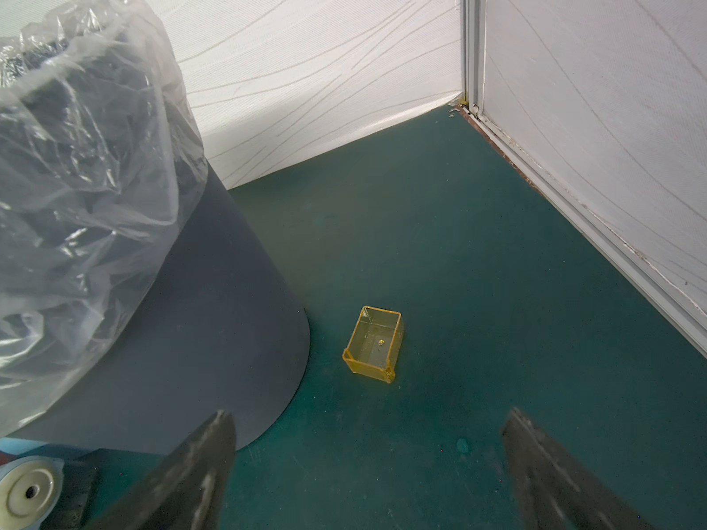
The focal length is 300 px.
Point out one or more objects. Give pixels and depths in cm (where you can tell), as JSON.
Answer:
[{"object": "clear yellow tray", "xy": [371, 370]}, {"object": "green mat", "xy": [503, 276], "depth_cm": 33.1}, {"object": "lined bin", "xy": [204, 343], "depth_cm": 20.8}]

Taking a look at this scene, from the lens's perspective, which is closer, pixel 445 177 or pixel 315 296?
pixel 315 296

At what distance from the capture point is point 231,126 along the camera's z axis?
1.727ft

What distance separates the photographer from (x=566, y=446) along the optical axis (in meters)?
0.234

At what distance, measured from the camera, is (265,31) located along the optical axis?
447mm

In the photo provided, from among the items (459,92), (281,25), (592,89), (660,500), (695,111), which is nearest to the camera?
(660,500)

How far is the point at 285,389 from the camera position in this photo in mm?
305

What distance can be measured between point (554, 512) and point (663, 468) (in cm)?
23.4

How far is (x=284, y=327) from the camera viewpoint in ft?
0.955

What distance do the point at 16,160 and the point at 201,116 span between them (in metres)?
0.470

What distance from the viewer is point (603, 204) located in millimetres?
364

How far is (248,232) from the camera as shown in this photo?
0.821 feet

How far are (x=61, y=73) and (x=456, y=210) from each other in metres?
0.383

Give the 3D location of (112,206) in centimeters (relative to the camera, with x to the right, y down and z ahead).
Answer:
(-10.2, -2.3, 13.0)

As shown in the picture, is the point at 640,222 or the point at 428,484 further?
the point at 640,222

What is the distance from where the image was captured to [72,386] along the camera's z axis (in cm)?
14.9

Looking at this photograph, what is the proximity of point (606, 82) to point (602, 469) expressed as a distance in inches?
13.74

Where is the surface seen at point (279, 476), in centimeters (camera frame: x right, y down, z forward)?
(-6.7, 18.1, 28.0)
